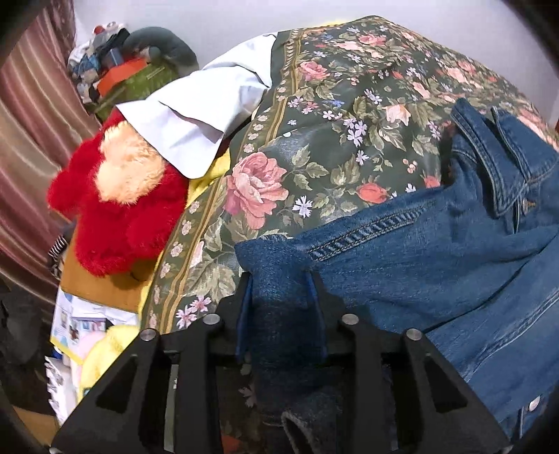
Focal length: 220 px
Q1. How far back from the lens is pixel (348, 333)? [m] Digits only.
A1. 0.069

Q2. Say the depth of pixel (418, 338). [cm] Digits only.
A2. 6.0

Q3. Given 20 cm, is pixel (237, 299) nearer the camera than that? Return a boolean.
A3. True

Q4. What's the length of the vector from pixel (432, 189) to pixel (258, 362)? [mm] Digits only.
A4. 161

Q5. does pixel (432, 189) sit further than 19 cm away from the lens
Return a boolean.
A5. False

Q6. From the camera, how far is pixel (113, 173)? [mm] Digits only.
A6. 200

